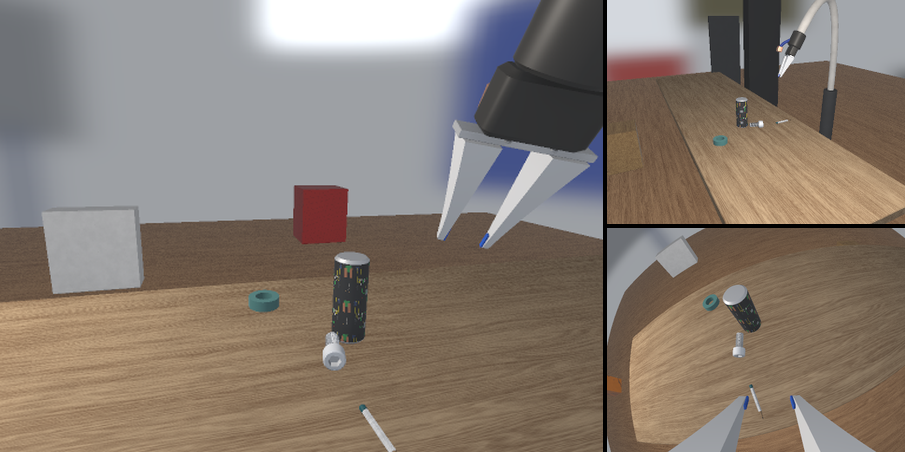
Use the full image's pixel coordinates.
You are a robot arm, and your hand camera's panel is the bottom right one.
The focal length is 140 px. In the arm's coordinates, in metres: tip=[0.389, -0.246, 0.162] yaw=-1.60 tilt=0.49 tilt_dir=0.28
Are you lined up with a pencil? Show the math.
Pencil: at (756, 400)
Where the gripper would land: (784, 395)
Error right in the image ~ -0.065 m
Error up in the image ~ -0.010 m
Image right, in the arm's axes = (cos(yaw), sin(yaw)) = (cos(-1.60), sin(-1.60)) = (-0.029, -1.000)
Image up, in the arm's axes = (-sin(yaw), cos(yaw)) = (1.000, -0.029)
Move = error right * image right + error up * image up = -0.065 * (-0.029, -1.000) + (-0.010) * (1.000, -0.029) = (-0.008, 0.065) m
New position = tip + move = (0.389, -0.246) + (-0.008, 0.065) = (0.381, -0.181) m
Length of the move = sqrt((-0.008)**2 + 0.065**2) = 0.065 m
Lined up (within 0.02 m)? 0.065 >= 0.02, so no
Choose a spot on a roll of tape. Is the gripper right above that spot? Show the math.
Roll of tape: at (709, 300)
Where the gripper would land: (784, 395)
Error right in the image ~ -0.242 m
Error up in the image ~ 0.303 m
Image right, in the arm's axes = (cos(yaw), sin(yaw)) = (cos(-1.60), sin(-1.60)) = (-0.029, -1.000)
Image up, in the arm's axes = (-sin(yaw), cos(yaw)) = (1.000, -0.029)
Move = error right * image right + error up * image up = -0.242 * (-0.029, -1.000) + 0.303 * (1.000, -0.029) = (0.310, 0.233) m
New position = tip + move = (0.389, -0.246) + (0.310, 0.233) = (0.699, -0.013) m
Length of the move = sqrt(0.310**2 + 0.233**2) = 0.388 m
Lined up (within 0.02 m)? 0.388 >= 0.02, so no
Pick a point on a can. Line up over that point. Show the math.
Can: at (742, 307)
Where the gripper would land: (784, 395)
Error right in the image ~ -0.068 m
Error up in the image ~ 0.165 m
Image right, in the arm's axes = (cos(yaw), sin(yaw)) = (cos(-1.60), sin(-1.60)) = (-0.029, -1.000)
Image up, in the arm's axes = (-sin(yaw), cos(yaw)) = (1.000, -0.029)
Move = error right * image right + error up * image up = -0.068 * (-0.029, -1.000) + 0.165 * (1.000, -0.029) = (0.167, 0.063) m
New position = tip + move = (0.389, -0.246) + (0.167, 0.063) = (0.556, -0.183) m
Length of the move = sqrt(0.167**2 + 0.063**2) = 0.178 m
Already lined up (within 0.02 m)? 0.178 >= 0.02, so no
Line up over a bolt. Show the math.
Bolt: at (739, 346)
Where the gripper would land: (784, 395)
Error right in the image ~ -0.104 m
Error up in the image ~ 0.118 m
Image right, in the arm's axes = (cos(yaw), sin(yaw)) = (cos(-1.60), sin(-1.60)) = (-0.029, -1.000)
Image up, in the arm's axes = (-sin(yaw), cos(yaw)) = (1.000, -0.029)
Move = error right * image right + error up * image up = -0.104 * (-0.029, -1.000) + 0.118 * (1.000, -0.029) = (0.121, 0.101) m
New position = tip + move = (0.389, -0.246) + (0.121, 0.101) = (0.510, -0.145) m
Length of the move = sqrt(0.121**2 + 0.101**2) = 0.158 m
Already lined up (within 0.02 m)? 0.158 >= 0.02, so no
